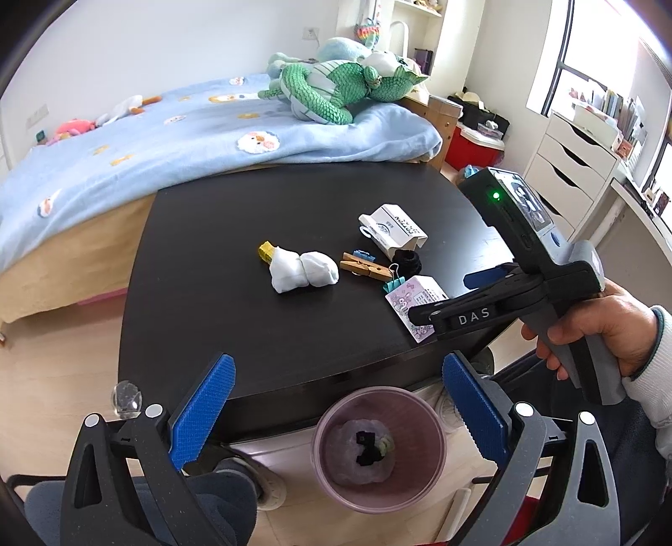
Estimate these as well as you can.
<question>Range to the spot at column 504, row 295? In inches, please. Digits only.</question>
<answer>5.9</answer>
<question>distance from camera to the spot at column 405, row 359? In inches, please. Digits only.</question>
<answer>10.1</answer>
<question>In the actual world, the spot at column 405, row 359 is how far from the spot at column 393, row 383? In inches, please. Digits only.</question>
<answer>9.0</answer>
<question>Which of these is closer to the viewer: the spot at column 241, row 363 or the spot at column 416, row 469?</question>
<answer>spot at column 241, row 363</answer>
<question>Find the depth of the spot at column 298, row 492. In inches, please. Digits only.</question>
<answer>16.3</answer>
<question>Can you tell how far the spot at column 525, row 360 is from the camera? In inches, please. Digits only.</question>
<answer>13.4</answer>
